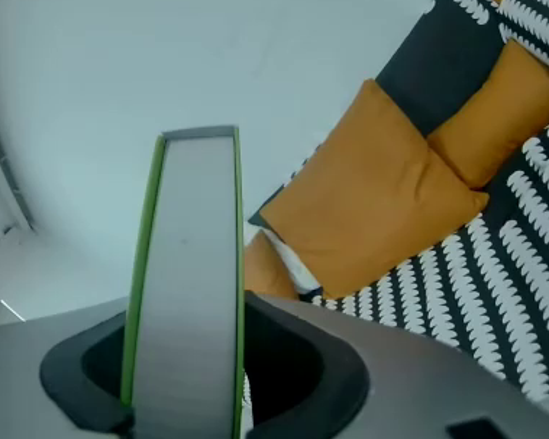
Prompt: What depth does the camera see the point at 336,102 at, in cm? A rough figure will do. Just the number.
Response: 60

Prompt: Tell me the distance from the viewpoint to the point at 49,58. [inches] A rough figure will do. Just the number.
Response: 18

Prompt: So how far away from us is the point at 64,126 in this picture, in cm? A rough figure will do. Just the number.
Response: 72

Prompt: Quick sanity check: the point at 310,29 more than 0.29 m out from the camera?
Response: yes

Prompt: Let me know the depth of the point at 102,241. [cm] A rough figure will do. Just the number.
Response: 156

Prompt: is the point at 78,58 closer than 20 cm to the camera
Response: no

